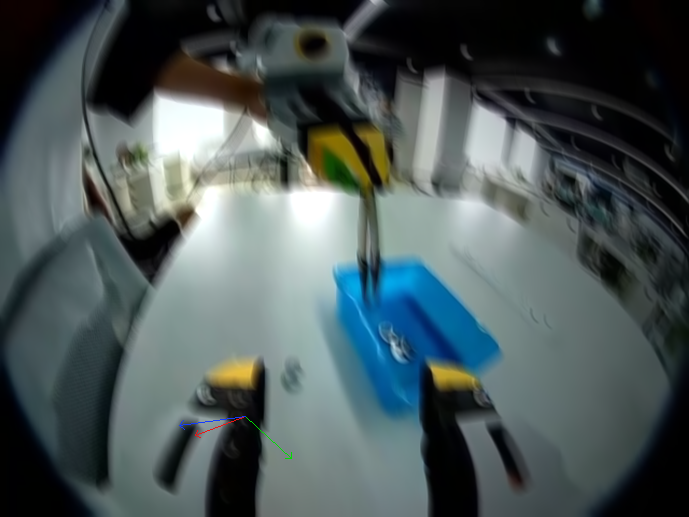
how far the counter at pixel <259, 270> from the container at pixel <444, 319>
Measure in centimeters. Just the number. 26.8
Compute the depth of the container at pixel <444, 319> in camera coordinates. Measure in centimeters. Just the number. 24.8
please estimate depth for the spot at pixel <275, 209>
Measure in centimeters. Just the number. 55.6
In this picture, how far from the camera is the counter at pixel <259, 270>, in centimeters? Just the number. 33.2
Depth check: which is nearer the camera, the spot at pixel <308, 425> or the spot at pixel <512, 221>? spot at pixel <308, 425>
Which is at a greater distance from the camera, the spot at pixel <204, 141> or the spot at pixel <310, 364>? spot at pixel <204, 141>
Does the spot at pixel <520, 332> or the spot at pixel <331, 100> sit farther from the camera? spot at pixel <520, 332>
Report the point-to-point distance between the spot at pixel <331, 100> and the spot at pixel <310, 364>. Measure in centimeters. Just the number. 24.1
